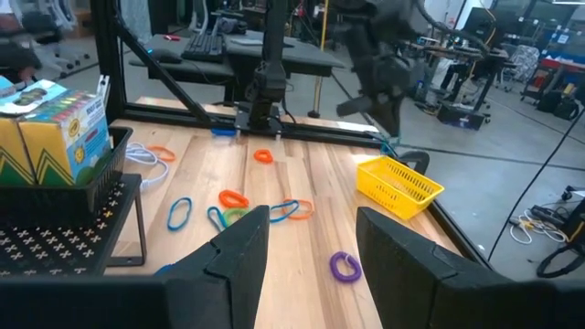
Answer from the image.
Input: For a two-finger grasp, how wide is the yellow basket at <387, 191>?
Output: Just about 15.0cm.
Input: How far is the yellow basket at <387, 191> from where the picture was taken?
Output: I'd say 57.9cm.
